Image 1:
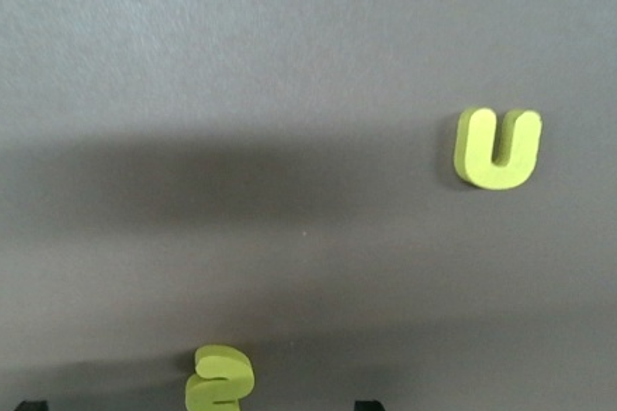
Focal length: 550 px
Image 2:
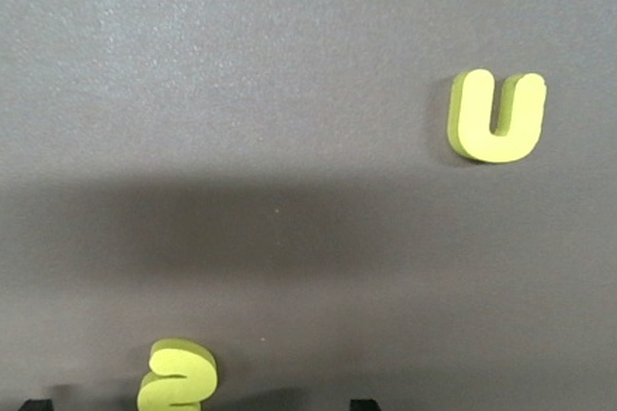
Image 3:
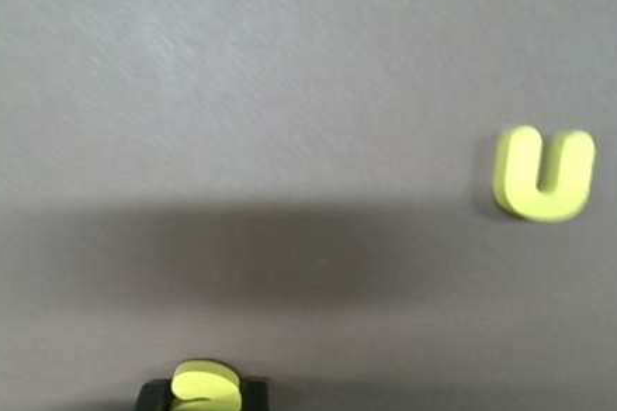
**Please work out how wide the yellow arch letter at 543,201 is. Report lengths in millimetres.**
26 mm

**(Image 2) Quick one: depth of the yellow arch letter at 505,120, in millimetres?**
148 mm

